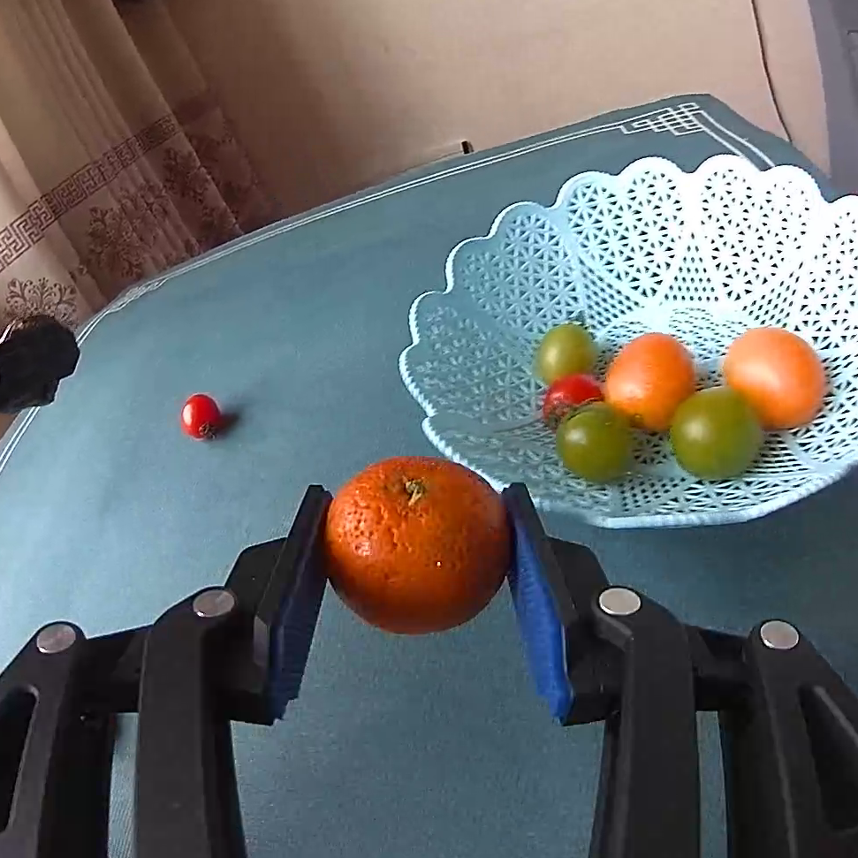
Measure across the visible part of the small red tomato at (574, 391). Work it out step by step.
Real size ≈ 2.6 cm
Edge pixels: (541, 411), (595, 380)
Apparent size = sqrt((595 - 541)^2 + (411 - 380)^2) = 62 px
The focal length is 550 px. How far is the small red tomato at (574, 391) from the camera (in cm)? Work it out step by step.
Depth = focal length * real size / apparent size = 550 * 2.6 / 62 = 23.1 cm
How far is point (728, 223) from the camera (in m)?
0.245
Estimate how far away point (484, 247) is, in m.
0.273
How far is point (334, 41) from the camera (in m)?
1.254
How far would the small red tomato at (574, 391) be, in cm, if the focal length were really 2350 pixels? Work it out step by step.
Depth = focal length * real size / apparent size = 2350 * 2.6 / 62 = 98.5 cm
